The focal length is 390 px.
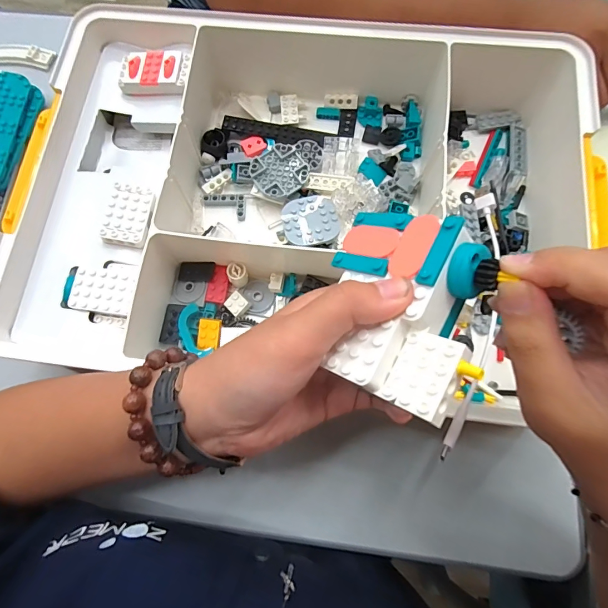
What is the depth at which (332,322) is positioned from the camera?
15.3 centimetres

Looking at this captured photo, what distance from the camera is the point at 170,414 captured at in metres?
0.17

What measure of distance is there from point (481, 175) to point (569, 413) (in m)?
0.26

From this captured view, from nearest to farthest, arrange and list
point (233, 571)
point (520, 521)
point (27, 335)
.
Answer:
point (233, 571) → point (27, 335) → point (520, 521)

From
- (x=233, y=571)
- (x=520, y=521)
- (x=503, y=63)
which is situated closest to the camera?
(x=233, y=571)

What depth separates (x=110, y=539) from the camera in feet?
0.66

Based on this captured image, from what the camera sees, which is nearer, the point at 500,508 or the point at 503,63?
the point at 500,508

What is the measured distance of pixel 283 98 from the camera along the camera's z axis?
37.0cm

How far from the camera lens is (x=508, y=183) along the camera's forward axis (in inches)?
13.80

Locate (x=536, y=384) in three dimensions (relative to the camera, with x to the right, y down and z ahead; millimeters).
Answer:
(91, 31, 157)

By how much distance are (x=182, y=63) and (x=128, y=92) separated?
0.06m

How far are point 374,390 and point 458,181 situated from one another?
0.887 feet

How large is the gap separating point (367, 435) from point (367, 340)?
0.18 m

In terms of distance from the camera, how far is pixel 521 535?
0.979 ft

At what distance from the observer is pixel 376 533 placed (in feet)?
0.97

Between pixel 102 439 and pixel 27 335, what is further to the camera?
pixel 27 335

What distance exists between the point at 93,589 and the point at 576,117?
42.6cm

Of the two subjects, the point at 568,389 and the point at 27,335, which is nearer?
the point at 568,389

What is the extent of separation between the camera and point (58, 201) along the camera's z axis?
0.30m

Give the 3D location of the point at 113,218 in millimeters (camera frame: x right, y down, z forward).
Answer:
(-140, -63, 277)

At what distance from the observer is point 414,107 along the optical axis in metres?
0.36

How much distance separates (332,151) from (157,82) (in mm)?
159

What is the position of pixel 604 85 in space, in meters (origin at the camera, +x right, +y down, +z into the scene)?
(0.263, -0.192, 0.351)
